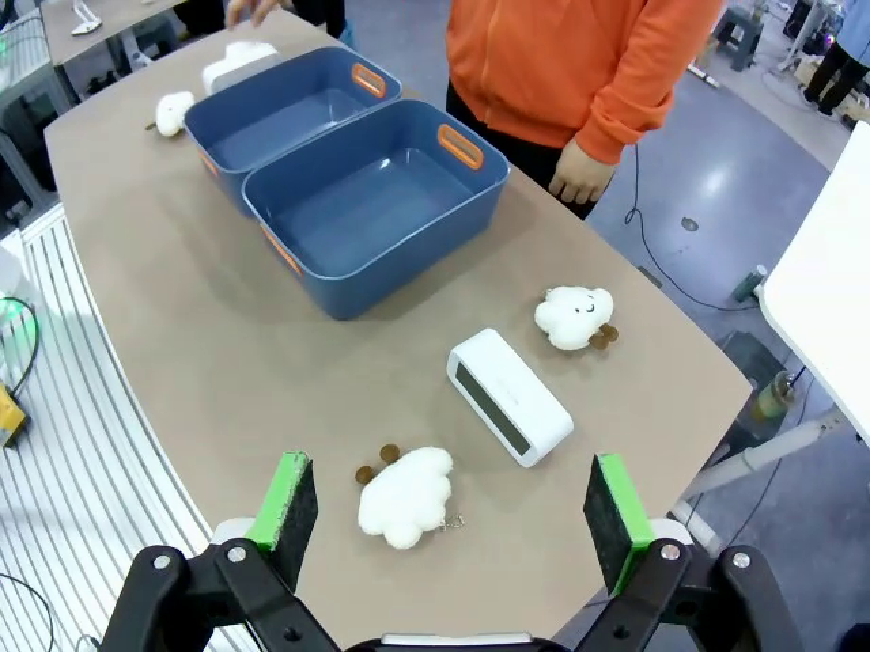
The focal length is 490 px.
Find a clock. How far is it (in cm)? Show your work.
Position in the image: (509, 397)
Opposite edges: (463, 342), (552, 448)
Size in the image = √((552 - 463)² + (448 - 342)²) = 138 px
Actual size ≈ 13.3 cm
Distance = focal length · actual size / size in the image = 490 · 13.3 / 138 = 47.2 cm
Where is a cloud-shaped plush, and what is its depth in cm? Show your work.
Position in the image: (403, 503)
Opposite edges: (365, 532), (451, 468)
Size in the image = √((451 - 365)² + (532 - 468)²) = 107 px
Actual size ≈ 10.1 cm
Distance = focal length · actual size / size in the image = 490 · 10.1 / 107 = 46.3 cm
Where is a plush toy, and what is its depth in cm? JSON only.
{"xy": [572, 315], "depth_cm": 52.7}
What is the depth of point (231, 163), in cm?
65.7
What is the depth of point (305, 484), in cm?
12.1
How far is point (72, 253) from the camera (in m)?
0.762
